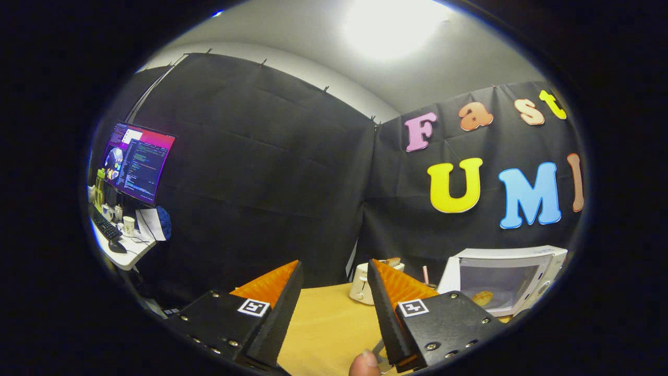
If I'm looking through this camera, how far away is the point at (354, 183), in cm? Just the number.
107.6
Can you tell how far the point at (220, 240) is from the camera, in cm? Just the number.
59.7
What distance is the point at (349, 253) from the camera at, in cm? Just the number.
101.7
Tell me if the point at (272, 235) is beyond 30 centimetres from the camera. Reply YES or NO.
YES
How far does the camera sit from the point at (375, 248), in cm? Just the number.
94.4
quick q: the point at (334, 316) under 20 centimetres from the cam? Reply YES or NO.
NO
